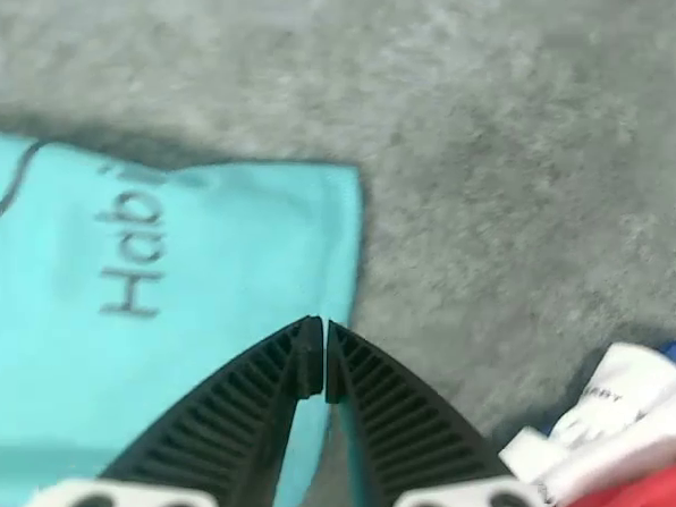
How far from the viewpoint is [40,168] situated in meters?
0.17

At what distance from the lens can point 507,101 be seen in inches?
6.96

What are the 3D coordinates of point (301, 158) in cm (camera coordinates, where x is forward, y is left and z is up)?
(17.6, 1.3, 3.3)

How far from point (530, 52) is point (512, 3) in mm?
17

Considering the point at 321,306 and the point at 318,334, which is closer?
the point at 318,334

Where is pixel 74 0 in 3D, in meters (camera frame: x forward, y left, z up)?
(0.157, 0.080, 0.077)

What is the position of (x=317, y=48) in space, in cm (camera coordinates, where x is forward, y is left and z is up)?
(16.6, 0.7, 6.7)

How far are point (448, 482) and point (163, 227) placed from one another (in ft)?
0.43

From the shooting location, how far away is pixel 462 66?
0.17 metres

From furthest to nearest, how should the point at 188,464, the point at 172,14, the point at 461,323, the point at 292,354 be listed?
the point at 461,323
the point at 172,14
the point at 292,354
the point at 188,464

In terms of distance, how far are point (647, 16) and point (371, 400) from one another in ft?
0.54

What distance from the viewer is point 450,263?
19.2cm

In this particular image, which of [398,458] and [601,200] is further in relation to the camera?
[601,200]

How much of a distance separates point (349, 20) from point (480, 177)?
0.229ft

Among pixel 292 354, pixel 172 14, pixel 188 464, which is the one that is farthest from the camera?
pixel 172 14

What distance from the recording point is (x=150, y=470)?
0.266ft

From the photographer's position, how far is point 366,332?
0.20 meters

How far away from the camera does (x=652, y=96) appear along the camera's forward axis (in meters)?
0.18

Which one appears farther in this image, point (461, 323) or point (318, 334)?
point (461, 323)

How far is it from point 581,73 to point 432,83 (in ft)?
0.17

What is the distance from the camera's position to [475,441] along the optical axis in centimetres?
8.9

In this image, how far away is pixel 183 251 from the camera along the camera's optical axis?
0.18 meters

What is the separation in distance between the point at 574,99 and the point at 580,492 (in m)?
0.14
